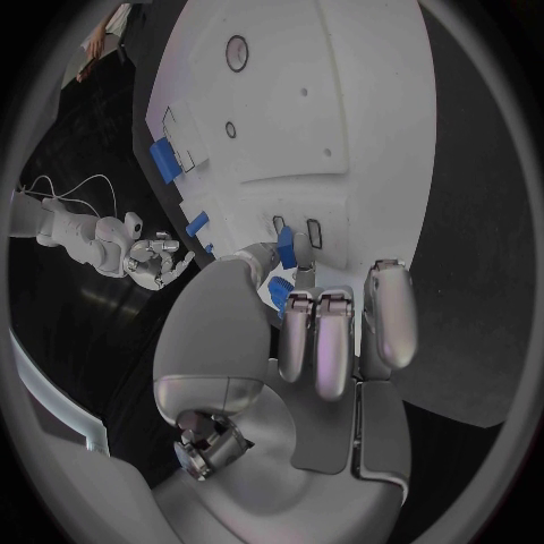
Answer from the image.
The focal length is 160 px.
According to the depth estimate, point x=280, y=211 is 13.1cm from the camera.
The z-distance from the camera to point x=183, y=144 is 13.6cm.
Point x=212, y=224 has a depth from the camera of 23.4cm.
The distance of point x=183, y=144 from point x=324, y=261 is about 18.7cm.
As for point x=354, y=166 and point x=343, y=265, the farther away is point x=343, y=265.
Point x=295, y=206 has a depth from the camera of 11.8cm.
